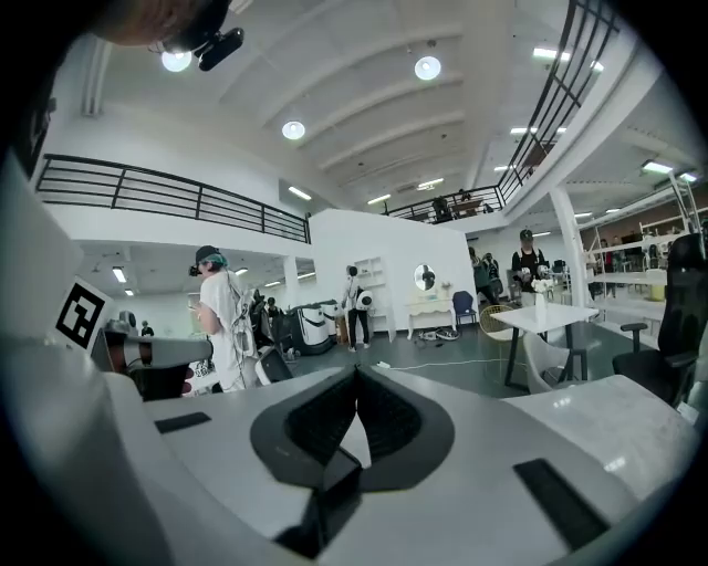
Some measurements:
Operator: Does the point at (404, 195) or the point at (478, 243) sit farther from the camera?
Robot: point at (404, 195)
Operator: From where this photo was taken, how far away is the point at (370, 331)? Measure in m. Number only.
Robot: 4.0
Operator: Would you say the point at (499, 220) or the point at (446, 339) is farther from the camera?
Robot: point at (499, 220)
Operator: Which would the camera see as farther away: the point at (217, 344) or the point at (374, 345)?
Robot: point at (374, 345)
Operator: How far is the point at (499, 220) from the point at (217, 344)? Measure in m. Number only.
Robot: 6.4
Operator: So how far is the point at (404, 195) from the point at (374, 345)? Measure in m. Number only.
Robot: 6.7
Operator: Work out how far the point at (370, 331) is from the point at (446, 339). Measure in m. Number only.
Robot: 1.8
